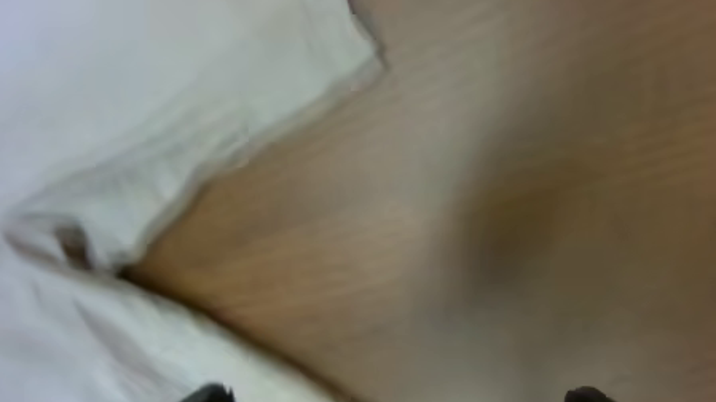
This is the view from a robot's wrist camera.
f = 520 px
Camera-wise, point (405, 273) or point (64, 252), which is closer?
point (405, 273)

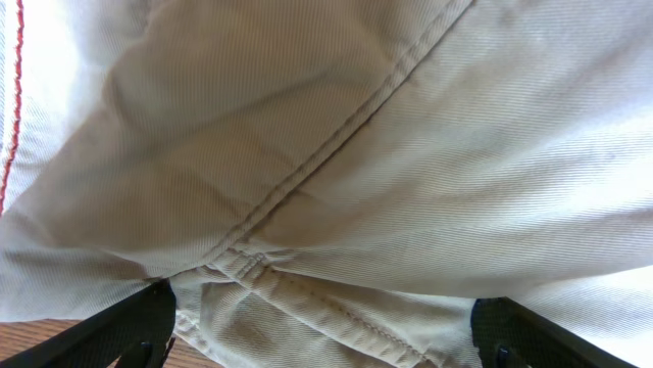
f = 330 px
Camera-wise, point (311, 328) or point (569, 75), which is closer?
point (569, 75)

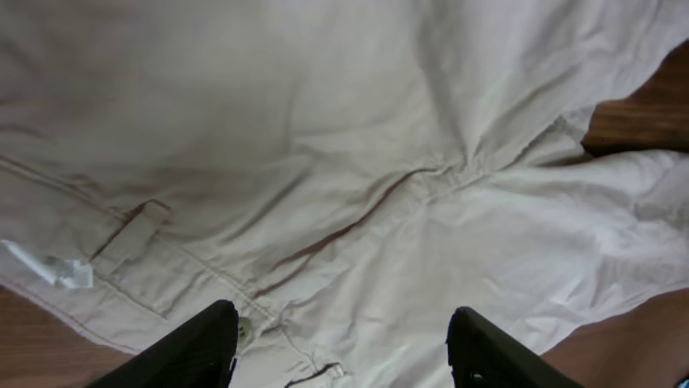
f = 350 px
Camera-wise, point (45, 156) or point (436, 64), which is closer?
point (45, 156)

